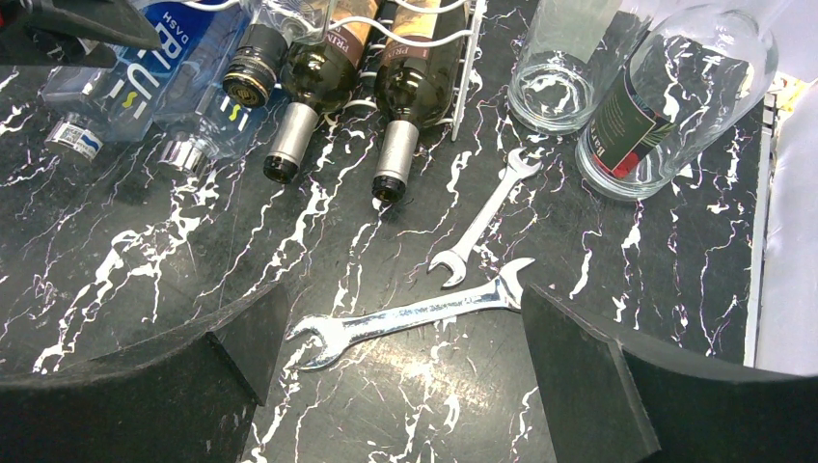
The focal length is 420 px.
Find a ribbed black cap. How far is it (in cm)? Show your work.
Position in the image: (254, 69)
Edges: (239, 103), (272, 29)
Size in pixels = sqrt((272 - 239)**2 + (103 - 29)**2) = 81 px
Physical size ~ 5.3 cm
Distance = focal length * physical size / size in pixels = 420 * 5.3 / 81 = 27.5 cm
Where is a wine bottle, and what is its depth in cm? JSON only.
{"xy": [319, 74], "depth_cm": 36.9}
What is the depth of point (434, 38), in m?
0.377
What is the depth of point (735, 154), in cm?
44.3
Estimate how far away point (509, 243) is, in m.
0.383
